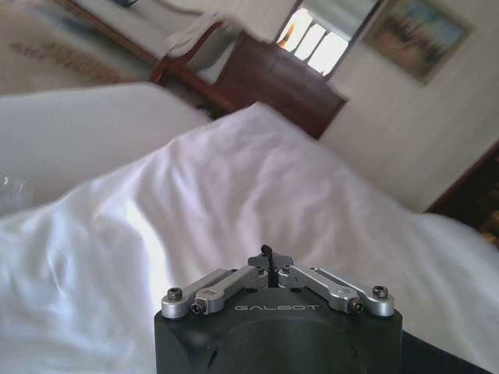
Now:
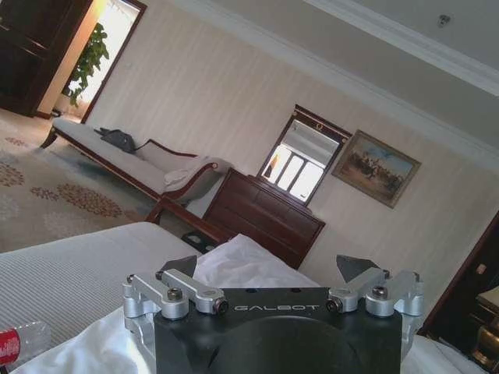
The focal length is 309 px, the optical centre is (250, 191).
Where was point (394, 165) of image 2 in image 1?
[440, 31]
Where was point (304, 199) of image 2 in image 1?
[324, 73]
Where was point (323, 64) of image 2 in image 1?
out of view
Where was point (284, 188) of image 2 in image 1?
[303, 60]
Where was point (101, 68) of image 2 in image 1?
out of view
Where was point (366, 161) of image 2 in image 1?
[406, 25]
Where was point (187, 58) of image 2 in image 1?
out of view
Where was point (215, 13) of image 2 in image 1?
out of view
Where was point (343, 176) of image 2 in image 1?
[373, 46]
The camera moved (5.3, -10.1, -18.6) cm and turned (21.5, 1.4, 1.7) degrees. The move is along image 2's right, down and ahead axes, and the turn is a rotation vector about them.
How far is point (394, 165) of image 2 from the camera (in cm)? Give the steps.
Same point in image 1: (440, 31)
Lens distortion: small
Corrected for the turn = (440, 31) rotated by (-21.5, -1.4, -1.7) degrees = (407, 156)
Disparity in x = 407 - 394 = 13 px
Pixels from centre = 407 - 250 = 157 px
Depth = (focal length * move right - pixels from centre * move ahead) / disparity = (309 * 5.3 - 157 * (-18.6)) / 13 = (1637.7 - (-2920.2)) / 13 = 4557.9 / 13 = 350.6 cm
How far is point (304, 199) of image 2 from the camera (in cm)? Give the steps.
Same point in image 1: (324, 73)
Lens distortion: small
Corrected for the turn = (324, 73) rotated by (-21.5, -1.4, -1.7) degrees = (310, 193)
Disparity in x = 310 - 304 = 6 px, too small to triangulate
Depth by eye ≈ 361.5 cm
